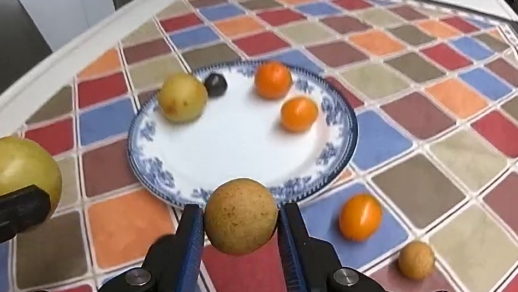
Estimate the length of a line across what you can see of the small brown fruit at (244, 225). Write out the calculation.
Physical size ~ 2.7 cm
Opposite edges: (223, 183), (257, 250)
Size in the image = sqrt((257 - 223)**2 + (250 - 183)**2) = 75 px
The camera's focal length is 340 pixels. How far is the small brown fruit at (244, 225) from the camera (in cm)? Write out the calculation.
Depth = focal length * physical size / size in the image = 340 * 2.7 / 75 = 12.2 cm
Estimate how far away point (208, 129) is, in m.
0.33
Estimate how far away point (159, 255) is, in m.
0.09
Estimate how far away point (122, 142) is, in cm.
32.5
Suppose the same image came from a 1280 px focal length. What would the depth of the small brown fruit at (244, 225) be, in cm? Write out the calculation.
Depth = focal length * physical size / size in the image = 1280 * 2.7 / 75 = 46.1 cm
